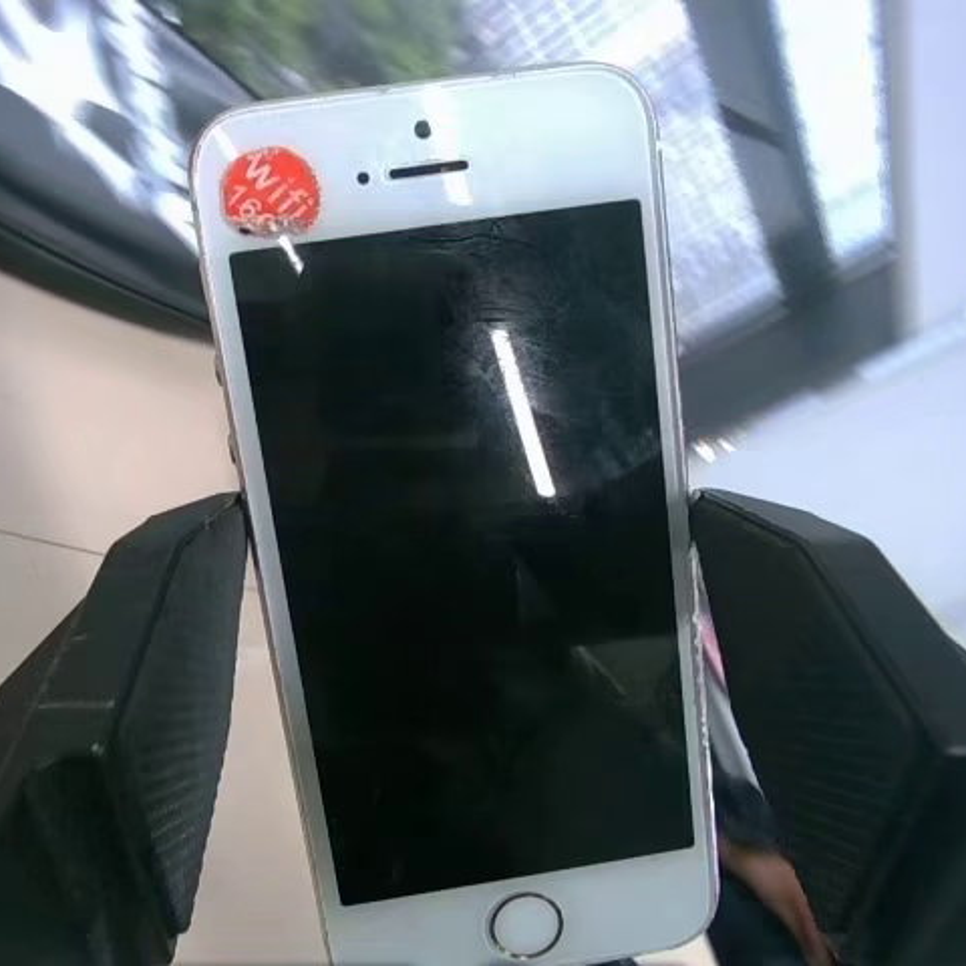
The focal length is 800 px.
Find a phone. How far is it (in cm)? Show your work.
Pixel: (437, 260)
Endpoints: (253, 553), (685, 501)
Span in the image = √((685 − 253)² + (553 − 501)²) = 435 px
Actual span ≈ 5.5 cm
Depth = focal length × actual span / span in the image = 800 × 5.5 / 435 = 10.1 cm
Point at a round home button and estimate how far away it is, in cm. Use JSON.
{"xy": [526, 924], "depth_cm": 10.5}
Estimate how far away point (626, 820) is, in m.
0.10
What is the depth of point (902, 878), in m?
0.06
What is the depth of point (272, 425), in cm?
9.9
